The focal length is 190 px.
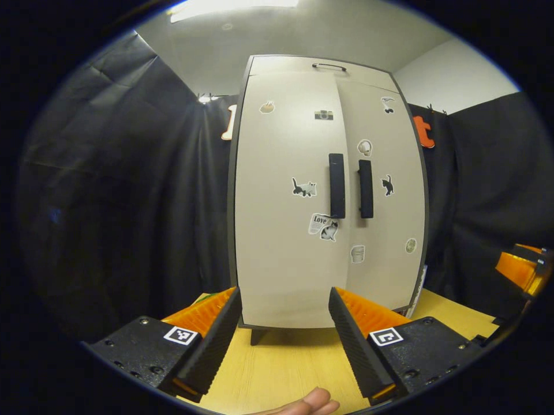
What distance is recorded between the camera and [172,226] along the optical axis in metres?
0.822

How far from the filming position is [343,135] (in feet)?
1.181

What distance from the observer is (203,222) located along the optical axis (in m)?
1.023

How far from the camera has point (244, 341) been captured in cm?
44.5

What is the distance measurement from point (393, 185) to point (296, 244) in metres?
0.313

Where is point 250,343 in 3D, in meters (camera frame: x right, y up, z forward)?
(-0.095, -0.497, 0.432)

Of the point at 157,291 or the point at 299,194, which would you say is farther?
the point at 157,291

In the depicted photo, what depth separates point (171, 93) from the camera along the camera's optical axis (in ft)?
2.027

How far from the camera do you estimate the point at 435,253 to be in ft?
2.516

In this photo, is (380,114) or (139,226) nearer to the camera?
(380,114)

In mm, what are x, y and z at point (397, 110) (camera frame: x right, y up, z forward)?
(388, 362, 423)

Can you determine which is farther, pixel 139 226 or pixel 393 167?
pixel 139 226

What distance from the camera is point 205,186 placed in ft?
3.420

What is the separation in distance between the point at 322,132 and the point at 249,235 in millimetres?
297

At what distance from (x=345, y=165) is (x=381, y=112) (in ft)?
0.981

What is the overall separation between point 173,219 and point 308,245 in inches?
30.02

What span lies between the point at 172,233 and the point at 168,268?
205 millimetres

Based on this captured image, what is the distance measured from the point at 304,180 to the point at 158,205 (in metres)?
0.689

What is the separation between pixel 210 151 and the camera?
3.446 feet

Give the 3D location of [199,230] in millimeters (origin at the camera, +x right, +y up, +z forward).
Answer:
(-459, -151, 1012)

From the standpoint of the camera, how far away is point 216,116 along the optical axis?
105.2 cm
